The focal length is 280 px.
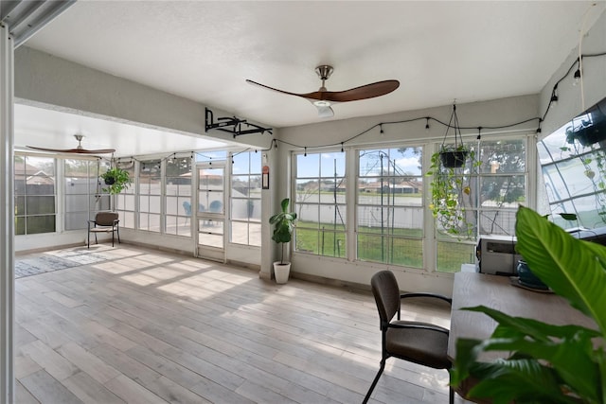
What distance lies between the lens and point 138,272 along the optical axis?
492cm

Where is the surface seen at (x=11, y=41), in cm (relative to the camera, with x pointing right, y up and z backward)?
(-131, 72, -127)

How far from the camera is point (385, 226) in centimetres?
394

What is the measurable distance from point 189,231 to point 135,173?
2585 mm

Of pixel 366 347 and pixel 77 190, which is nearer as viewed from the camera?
pixel 366 347

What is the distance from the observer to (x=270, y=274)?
15.1ft

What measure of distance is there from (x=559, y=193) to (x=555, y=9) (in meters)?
1.20

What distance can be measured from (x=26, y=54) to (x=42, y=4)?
1320 millimetres

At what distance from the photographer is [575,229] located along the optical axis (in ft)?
5.80

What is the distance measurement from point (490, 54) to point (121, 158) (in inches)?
334

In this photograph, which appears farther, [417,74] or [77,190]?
[77,190]

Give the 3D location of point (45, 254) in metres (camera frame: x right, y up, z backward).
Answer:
(-5.73, -1.16, -6.27)

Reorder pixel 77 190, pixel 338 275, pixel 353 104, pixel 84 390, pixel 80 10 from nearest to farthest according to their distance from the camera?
pixel 80 10 < pixel 84 390 < pixel 353 104 < pixel 338 275 < pixel 77 190

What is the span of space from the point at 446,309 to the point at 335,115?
9.40ft

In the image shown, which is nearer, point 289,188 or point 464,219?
point 464,219

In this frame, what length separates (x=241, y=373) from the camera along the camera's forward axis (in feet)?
7.32

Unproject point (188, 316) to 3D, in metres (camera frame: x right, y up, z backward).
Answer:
(-1.31, -1.32, -3.24)

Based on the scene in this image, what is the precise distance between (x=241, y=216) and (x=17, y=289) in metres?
3.40

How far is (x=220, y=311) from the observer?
133 inches

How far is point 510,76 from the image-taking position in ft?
8.21

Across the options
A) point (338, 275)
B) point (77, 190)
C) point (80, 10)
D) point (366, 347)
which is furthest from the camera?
point (77, 190)

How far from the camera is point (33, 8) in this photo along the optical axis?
3.78 feet

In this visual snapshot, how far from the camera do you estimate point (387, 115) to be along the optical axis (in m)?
3.78
